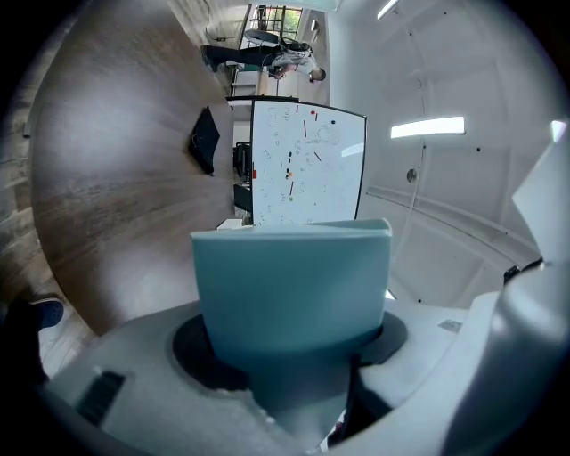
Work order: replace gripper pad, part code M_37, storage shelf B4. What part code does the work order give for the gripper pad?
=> M_37
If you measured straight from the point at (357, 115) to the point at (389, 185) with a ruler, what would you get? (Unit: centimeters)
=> 253.7 cm
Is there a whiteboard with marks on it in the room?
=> Yes, there is.
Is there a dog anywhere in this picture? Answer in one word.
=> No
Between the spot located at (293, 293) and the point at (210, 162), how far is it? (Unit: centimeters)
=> 50.1 cm
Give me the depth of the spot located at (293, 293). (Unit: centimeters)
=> 5.5 cm
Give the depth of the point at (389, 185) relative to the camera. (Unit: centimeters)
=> 261.5 cm
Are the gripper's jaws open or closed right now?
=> The gripper looks closed.
